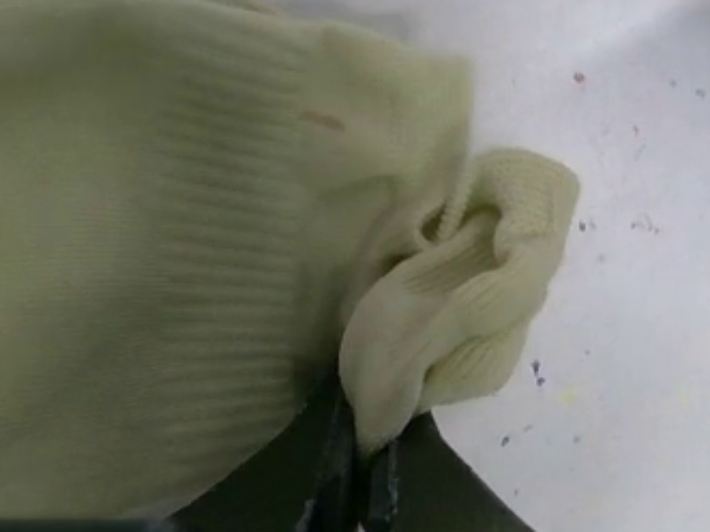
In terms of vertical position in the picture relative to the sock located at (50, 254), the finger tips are further down.
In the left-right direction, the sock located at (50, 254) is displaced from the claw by 1.7 inches left.
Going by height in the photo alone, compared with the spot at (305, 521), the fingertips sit higher.
